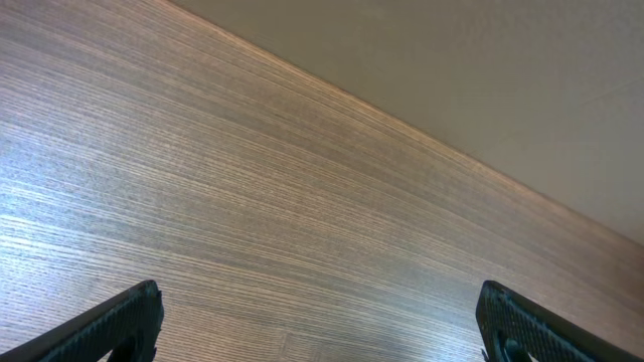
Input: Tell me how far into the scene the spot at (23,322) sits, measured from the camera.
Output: Roughly 23.4 cm
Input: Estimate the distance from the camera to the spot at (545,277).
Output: Roughly 46.1 cm
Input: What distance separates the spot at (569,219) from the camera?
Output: Roughly 52.3 cm
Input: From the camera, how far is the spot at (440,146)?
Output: Roughly 45.5 cm
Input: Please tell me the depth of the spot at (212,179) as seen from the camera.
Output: Roughly 31.8 cm
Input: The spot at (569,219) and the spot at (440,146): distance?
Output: Roughly 26.8 cm
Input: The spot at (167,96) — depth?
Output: Roughly 32.5 cm
